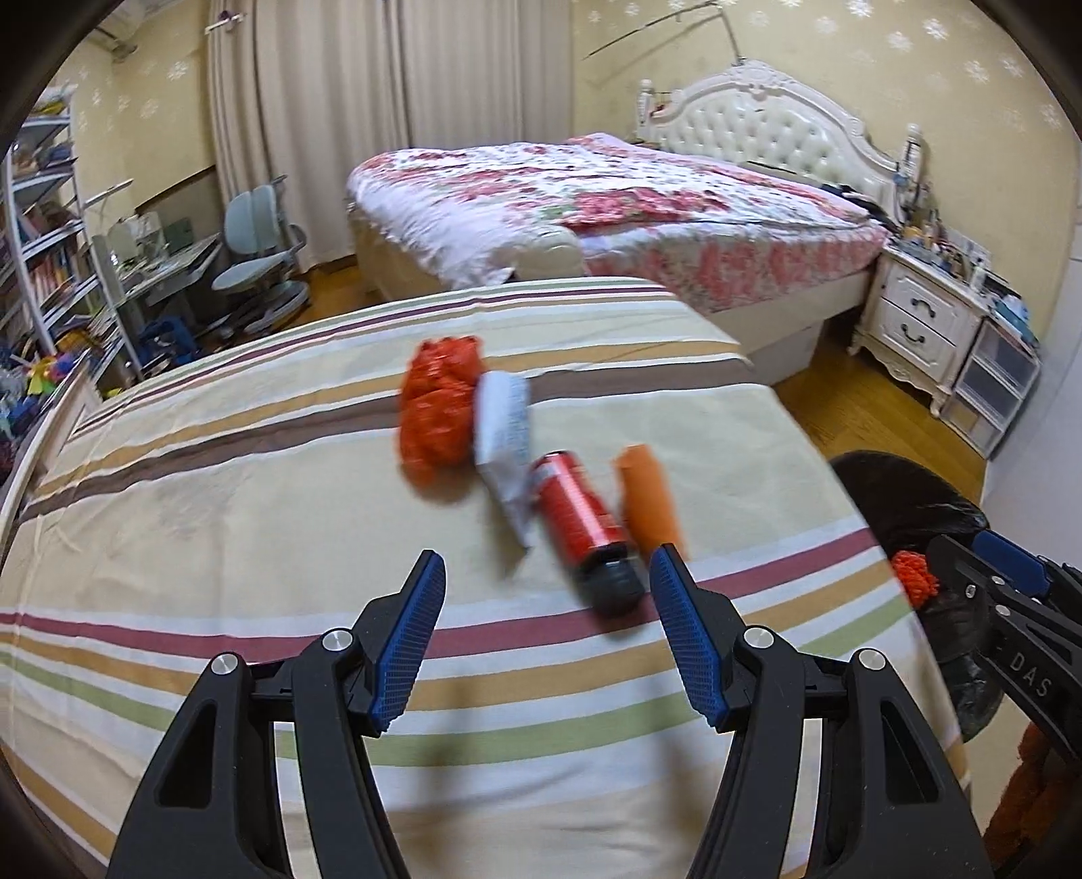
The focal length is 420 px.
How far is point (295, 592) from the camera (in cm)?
14.9
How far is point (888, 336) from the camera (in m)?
1.228
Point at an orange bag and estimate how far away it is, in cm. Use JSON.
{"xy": [445, 370], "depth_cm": 19.6}
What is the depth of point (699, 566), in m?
0.158
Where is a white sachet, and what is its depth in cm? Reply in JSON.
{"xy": [501, 398], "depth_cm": 19.3}
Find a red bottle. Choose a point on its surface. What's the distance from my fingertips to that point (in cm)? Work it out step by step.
Where the fingertips would meet: pixel (545, 563), depth ~ 13.1 cm
Red bottle: pixel (592, 541), depth ~ 14.5 cm
Ahead = object depth - fingertip depth = 14.5 - 13.1 = 1.4 cm
Right of the fingertips ~ 1.6 cm
Down from the fingertips ~ -0.4 cm
Total distance = sqrt(ahead**2 + right**2 + down**2) = sqrt(1.4**2 + 1.6**2 + (-0.4)**2) = 2.2 cm
